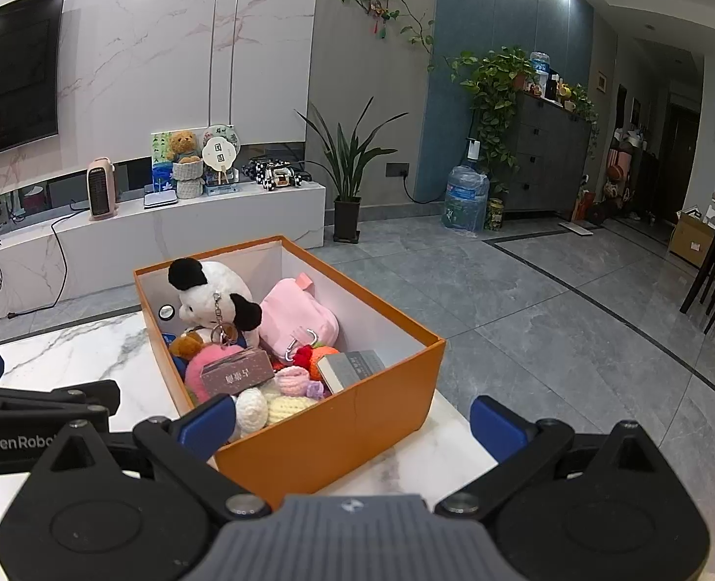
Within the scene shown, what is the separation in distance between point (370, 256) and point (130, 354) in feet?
4.568

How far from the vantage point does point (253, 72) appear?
1.451m

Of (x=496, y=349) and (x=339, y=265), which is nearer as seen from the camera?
(x=496, y=349)

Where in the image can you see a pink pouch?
[297, 314]

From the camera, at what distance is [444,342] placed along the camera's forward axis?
1.021ft

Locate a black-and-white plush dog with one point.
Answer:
(209, 295)

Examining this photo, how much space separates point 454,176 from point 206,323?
6.571ft

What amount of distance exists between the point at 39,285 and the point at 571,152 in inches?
138.10

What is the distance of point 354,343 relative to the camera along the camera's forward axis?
42.3 cm

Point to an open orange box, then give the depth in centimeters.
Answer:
[341, 432], 26.9 centimeters

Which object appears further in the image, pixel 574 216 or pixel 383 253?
pixel 574 216

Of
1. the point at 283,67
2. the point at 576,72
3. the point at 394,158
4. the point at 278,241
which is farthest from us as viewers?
the point at 576,72

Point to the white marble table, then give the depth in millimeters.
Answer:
[67, 344], 415 millimeters

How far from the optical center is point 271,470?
233mm

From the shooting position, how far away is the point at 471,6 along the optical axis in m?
1.776

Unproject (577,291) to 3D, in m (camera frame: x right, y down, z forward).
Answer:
(1.139, -0.008, 1.663)

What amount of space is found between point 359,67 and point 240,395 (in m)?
1.923

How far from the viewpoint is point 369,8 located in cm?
154.2

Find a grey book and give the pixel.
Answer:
(356, 368)

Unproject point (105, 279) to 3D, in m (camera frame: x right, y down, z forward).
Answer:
(-1.049, -0.059, 1.274)

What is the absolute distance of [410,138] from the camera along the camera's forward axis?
2088mm

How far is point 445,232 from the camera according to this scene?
2148 millimetres

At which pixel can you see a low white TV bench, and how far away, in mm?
(189, 226), 1398 mm
